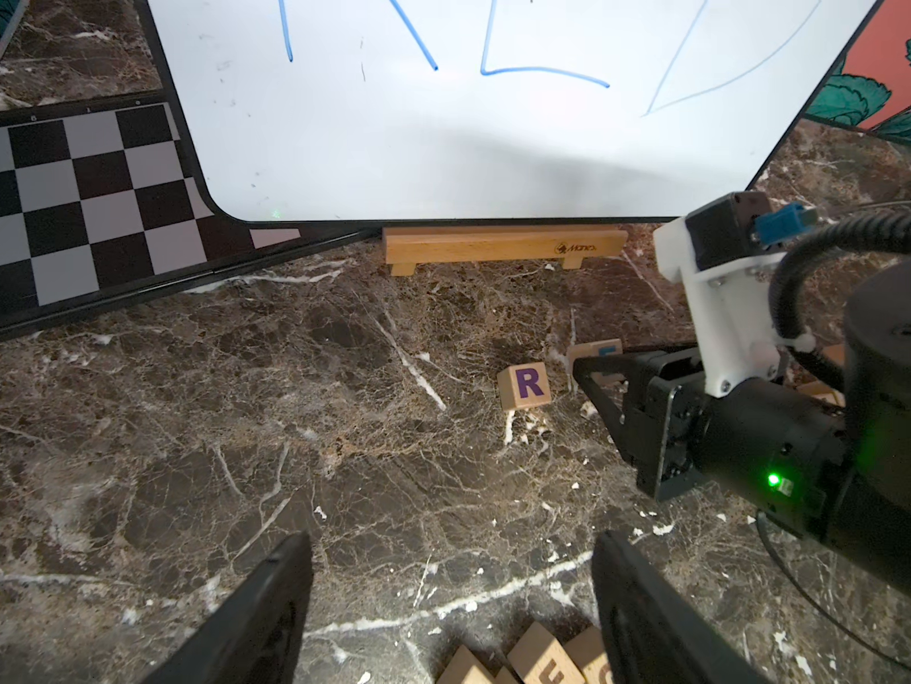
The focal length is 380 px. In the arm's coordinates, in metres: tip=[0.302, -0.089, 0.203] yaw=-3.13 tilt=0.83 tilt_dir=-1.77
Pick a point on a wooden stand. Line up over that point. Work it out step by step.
Wooden stand: at (476, 243)
Going straight down, the gripper lands at: (386, 502)
Offset right in the image ≈ 0.051 m
Offset up in the image ≈ 0.162 m
Image right, in the arm's axes = (cos(yaw), sin(yaw)) = (cos(-3.13), sin(-3.13)) = (-1.000, -0.012)
Image up, in the arm's axes = (-sin(yaw), cos(yaw)) = (0.012, -1.000)
Move = offset right * image right + offset up * image up = 0.051 * (-1.000, -0.012) + 0.162 * (0.012, -1.000) = (-0.049, -0.163) m
Goal = tip + move = (0.302, -0.089) + (-0.049, -0.163) = (0.253, -0.252) m
Length of the move = sqrt((-0.049)^2 + (-0.163)^2) = 0.170 m
Lined up already (within 0.02 m)? 0.170 >= 0.02, so no
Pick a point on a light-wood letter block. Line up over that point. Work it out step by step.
Light-wood letter block: at (522, 381)
Going straight down, the gripper lands at: (386, 502)
Offset right in the image ≈ 0.093 m
Offset up in the image ≈ 0.078 m
Image right, in the arm's axes = (cos(yaw), sin(yaw)) = (cos(-3.13), sin(-3.13)) = (-1.000, -0.012)
Image up, in the arm's axes = (-sin(yaw), cos(yaw)) = (0.012, -1.000)
Move = offset right * image right + offset up * image up = 0.093 * (-1.000, -0.012) + 0.078 * (0.012, -1.000) = (-0.092, -0.079) m
Goal = tip + move = (0.302, -0.089) + (-0.092, -0.079) = (0.210, -0.168) m
Length of the move = sqrt((-0.092)^2 + (-0.079)^2) = 0.121 m
Lined up already (within 0.02 m)? 0.121 >= 0.02, so no
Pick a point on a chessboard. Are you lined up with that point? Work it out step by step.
Chessboard: at (78, 226)
Going straight down, the gripper lands at: (386, 502)
Offset right in the image ≈ -0.209 m
Offset up in the image ≈ 0.161 m
Image right, in the arm's axes = (cos(yaw), sin(yaw)) = (cos(-3.13), sin(-3.13)) = (-1.000, -0.012)
Image up, in the arm's axes = (-sin(yaw), cos(yaw)) = (0.012, -1.000)
Move = offset right * image right + offset up * image up = -0.209 * (-1.000, -0.012) + 0.161 * (0.012, -1.000) = (0.211, -0.158) m
Goal = tip + move = (0.302, -0.089) + (0.211, -0.158) = (0.513, -0.247) m
Length of the move = sqrt(0.211^2 + (-0.158)^2) = 0.264 m
Lined up (within 0.02 m)? 0.264 >= 0.02, so no
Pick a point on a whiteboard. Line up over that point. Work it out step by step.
Whiteboard: at (362, 110)
Going straight down, the gripper lands at: (386, 502)
Offset right in the image ≈ -0.032 m
Offset up in the image ≈ 0.200 m
Image right, in the arm's axes = (cos(yaw), sin(yaw)) = (cos(-3.13), sin(-3.13)) = (-1.000, -0.012)
Image up, in the arm's axes = (-sin(yaw), cos(yaw)) = (0.012, -1.000)
Move = offset right * image right + offset up * image up = -0.032 * (-1.000, -0.012) + 0.200 * (0.012, -1.000) = (0.034, -0.200) m
Goal = tip + move = (0.302, -0.089) + (0.034, -0.200) = (0.336, -0.289) m
Length of the move = sqrt(0.034^2 + (-0.200)^2) = 0.203 m
Lined up already (within 0.02 m)? 0.203 >= 0.02, so no
